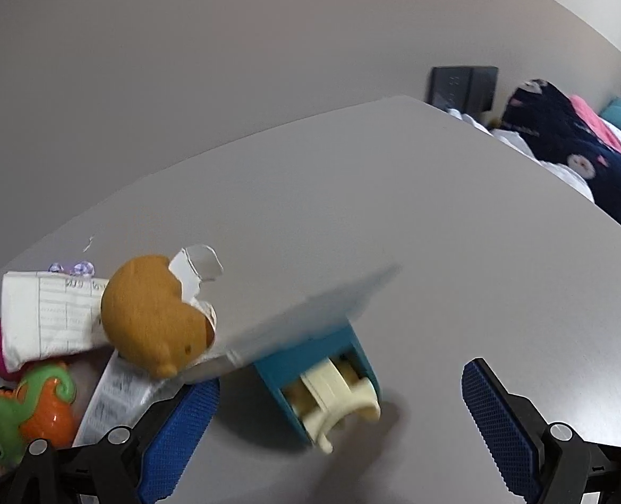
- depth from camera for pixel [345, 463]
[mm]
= 110
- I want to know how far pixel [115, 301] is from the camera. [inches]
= 3.9
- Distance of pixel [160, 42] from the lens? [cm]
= 19.5
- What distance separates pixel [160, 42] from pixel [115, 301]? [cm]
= 20.9
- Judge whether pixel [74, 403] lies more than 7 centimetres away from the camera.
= Yes
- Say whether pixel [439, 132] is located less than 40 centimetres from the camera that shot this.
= Yes
